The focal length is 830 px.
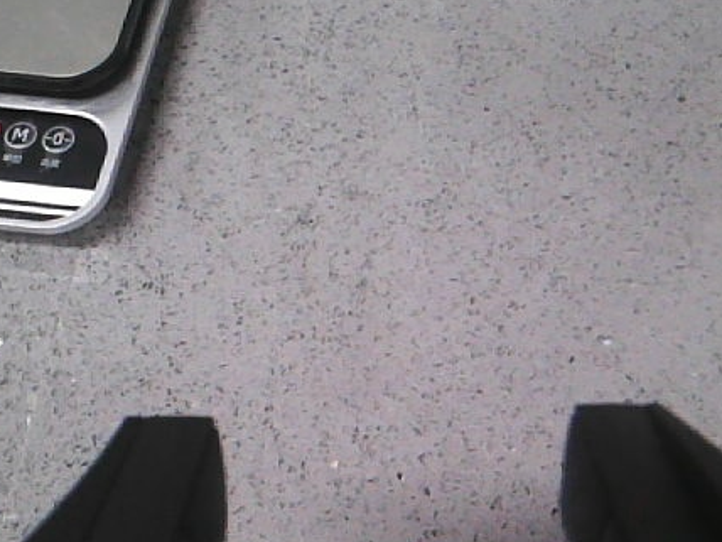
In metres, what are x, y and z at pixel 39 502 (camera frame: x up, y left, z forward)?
(-0.075, 0.105, 0.277)

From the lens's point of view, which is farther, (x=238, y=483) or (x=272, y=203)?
(x=272, y=203)

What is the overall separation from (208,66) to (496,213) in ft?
0.464

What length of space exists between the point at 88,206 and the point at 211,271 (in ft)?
0.163

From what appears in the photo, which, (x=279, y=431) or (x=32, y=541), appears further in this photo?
(x=279, y=431)

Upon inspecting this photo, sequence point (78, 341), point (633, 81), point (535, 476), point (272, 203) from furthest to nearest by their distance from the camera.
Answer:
point (633, 81)
point (272, 203)
point (78, 341)
point (535, 476)

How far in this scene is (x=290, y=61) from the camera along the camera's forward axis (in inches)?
14.26

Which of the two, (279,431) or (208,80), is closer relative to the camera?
(279,431)

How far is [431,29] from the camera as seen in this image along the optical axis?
1.216 ft

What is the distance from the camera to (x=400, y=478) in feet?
0.917

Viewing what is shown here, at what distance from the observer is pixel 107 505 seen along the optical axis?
89 millimetres

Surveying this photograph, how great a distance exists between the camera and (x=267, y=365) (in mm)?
298

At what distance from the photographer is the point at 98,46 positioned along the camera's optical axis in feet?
1.050

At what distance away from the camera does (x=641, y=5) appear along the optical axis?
377mm

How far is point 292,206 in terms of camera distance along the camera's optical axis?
0.328 m

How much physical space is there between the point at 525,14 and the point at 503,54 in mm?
27

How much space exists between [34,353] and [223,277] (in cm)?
7.1

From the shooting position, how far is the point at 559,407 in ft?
0.952

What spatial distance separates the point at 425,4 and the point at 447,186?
9.9 centimetres

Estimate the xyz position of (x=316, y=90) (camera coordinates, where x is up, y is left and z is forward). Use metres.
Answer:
(0.078, 0.019, 0.355)

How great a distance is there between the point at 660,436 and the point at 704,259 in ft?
0.780

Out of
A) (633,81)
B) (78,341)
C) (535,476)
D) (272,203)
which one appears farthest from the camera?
(633,81)

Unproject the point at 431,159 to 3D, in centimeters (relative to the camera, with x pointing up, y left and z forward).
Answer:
(4.6, -2.9, 33.8)
